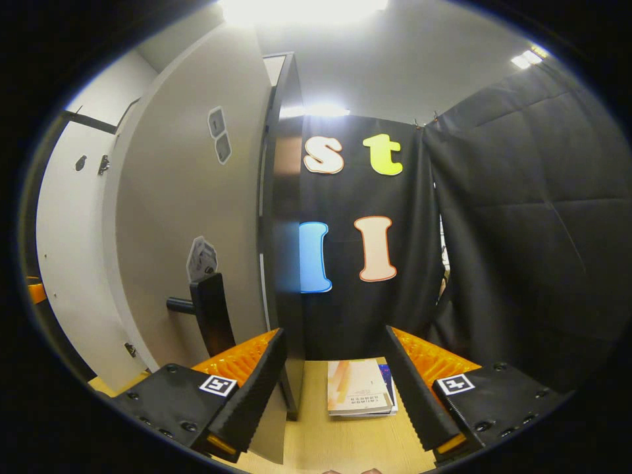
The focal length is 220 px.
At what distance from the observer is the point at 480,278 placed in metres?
0.578

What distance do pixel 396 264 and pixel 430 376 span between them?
2.941 feet

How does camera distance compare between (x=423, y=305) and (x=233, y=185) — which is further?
(x=423, y=305)

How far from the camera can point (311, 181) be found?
34.35 inches

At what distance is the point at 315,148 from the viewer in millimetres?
888

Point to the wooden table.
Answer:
[339,442]

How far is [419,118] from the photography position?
3.374 feet

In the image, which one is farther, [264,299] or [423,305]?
[423,305]

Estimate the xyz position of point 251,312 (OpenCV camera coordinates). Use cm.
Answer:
(-8.9, 11.4, 25.6)

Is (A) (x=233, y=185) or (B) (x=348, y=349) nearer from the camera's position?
(A) (x=233, y=185)

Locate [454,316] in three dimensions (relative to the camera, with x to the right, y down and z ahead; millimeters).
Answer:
(615, 406, 725)

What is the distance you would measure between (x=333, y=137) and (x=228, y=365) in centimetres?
106.3

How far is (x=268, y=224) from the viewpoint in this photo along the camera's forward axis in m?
0.299

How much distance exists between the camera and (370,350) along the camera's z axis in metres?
0.859

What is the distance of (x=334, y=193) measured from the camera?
35.24 inches

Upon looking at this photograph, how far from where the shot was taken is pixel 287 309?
40.1 cm

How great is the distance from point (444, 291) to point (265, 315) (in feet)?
2.943

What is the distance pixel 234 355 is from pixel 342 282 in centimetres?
77.9

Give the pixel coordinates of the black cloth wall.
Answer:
(537, 230)
